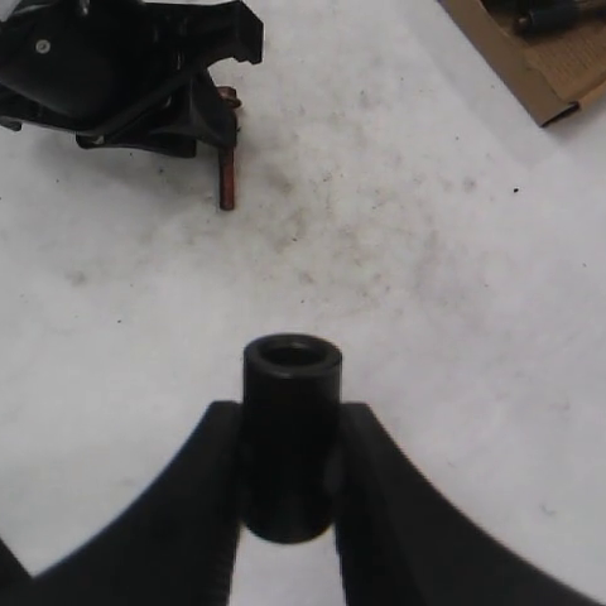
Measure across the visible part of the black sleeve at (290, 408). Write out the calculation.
Physical span ≈ 3.7 cm
Endpoints: (289, 543), (291, 334)
Span in pixels = √((291 - 289)² + (543 - 334)²) = 209 px
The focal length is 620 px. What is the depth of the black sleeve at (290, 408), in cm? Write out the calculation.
Distance = focal length × physical span / span in pixels = 620 × 3.7 / 209 = 11.0 cm
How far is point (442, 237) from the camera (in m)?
0.399
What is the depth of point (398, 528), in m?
0.076
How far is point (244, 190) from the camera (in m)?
0.387
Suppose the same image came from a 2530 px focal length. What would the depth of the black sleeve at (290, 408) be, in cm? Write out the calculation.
Distance = focal length × physical span / span in pixels = 2530 × 3.7 / 209 = 44.8 cm
